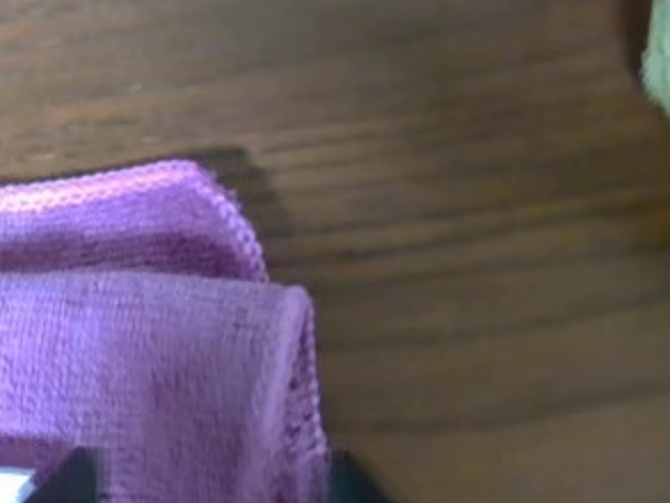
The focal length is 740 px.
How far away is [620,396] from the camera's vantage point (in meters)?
0.149

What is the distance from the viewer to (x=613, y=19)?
0.568 ft

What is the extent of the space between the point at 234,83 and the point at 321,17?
0.026 meters

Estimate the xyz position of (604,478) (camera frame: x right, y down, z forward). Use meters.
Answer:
(0.048, 0.041, 0.144)

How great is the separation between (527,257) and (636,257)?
2.1cm

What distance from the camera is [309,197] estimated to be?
156 mm

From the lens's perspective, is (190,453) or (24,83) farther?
(24,83)

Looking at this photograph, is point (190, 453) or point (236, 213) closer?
point (190, 453)

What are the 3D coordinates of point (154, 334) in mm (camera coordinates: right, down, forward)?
(-28, 13, 113)

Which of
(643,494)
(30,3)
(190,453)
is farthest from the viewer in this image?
(30,3)

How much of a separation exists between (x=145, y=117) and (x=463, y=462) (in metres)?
0.095

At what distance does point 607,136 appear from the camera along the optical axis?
16.4 cm

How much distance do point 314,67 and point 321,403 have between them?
73 millimetres

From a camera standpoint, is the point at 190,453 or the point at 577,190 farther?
the point at 577,190

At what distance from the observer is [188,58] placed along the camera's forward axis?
0.163 m

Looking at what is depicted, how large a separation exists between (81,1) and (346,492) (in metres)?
0.133

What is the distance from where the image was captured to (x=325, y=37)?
16.7 cm

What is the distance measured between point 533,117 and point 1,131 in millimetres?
115

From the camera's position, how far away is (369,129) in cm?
16.1

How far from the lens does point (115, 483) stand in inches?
4.24

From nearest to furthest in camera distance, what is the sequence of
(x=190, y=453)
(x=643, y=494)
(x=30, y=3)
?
(x=190, y=453)
(x=643, y=494)
(x=30, y=3)

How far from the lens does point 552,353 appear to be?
5.91 inches

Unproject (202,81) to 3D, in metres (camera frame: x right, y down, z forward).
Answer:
(-0.030, -0.038, 0.162)
